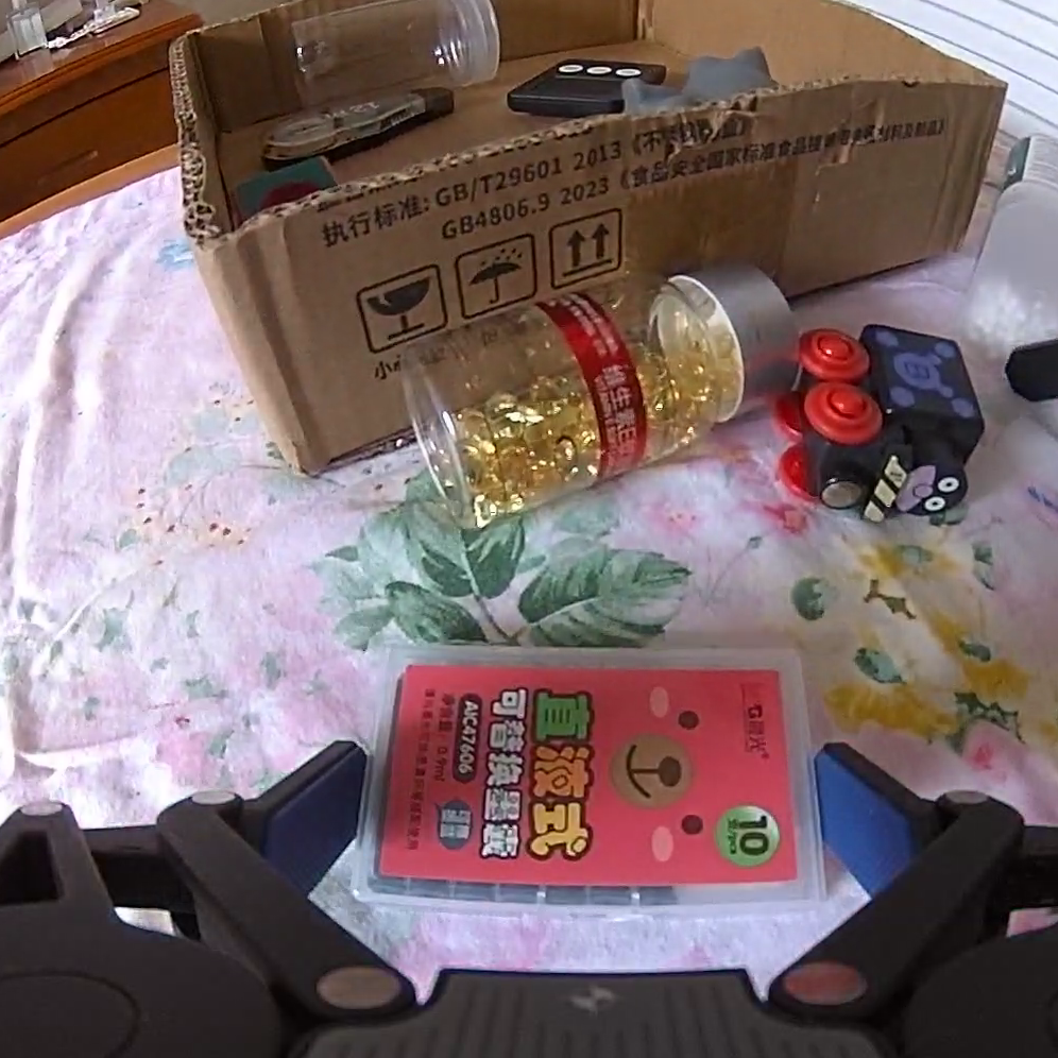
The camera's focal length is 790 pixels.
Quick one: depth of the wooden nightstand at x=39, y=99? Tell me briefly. The distance between the lens and the wooden nightstand at x=39, y=99 is 67.1 centimeters.
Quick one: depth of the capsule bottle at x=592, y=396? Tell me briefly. The distance between the lens and the capsule bottle at x=592, y=396 is 16.6 centimeters.
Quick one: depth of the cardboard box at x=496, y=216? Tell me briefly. The distance between the lens and the cardboard box at x=496, y=216 is 16.4 centimeters.
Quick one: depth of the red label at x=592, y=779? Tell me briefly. The distance between the lens and the red label at x=592, y=779 is 14.9 centimeters.
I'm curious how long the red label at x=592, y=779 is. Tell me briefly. The estimate for the length of the red label at x=592, y=779 is 8.0 centimeters.
